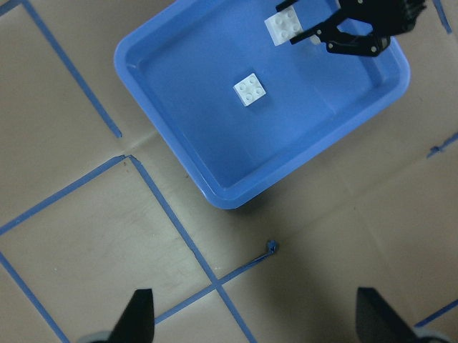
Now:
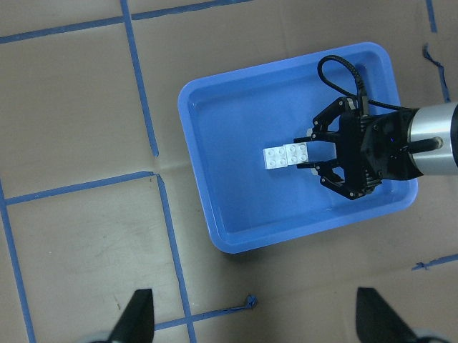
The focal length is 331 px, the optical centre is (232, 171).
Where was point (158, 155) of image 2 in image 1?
[122, 135]
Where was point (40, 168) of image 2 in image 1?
[8, 193]
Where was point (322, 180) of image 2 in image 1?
moved
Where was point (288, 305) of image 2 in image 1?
[310, 237]
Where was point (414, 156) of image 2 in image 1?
moved
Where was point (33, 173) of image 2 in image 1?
[3, 200]
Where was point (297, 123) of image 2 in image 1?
[256, 44]
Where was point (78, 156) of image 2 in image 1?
[40, 166]
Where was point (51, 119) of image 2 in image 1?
out of view
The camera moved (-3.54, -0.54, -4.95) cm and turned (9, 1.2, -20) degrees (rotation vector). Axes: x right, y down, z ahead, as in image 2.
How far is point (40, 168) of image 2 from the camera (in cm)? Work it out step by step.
Same point in image 1: (8, 193)
Lens distortion: small
With the camera's turn undone = (8, 193) rotated by (-9, -1.2, 20) degrees = (-6, 164)
Disparity in x = -6 - 40 = -46 px
Pixels from centre = -6 - 232 = -238 px
Depth = (focal length × move right - pixels from centre × move ahead) / disparity = (331 × (-3.54) - (-238) × (-4.95)) / (-46) = (-1171.74 - 1178.1) / (-46) = -2349.84 / (-46) = 51.1 cm
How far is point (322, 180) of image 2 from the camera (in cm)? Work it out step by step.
Same point in image 1: it moved, so can't triangulate
Estimated depth ≈ 44.5 cm
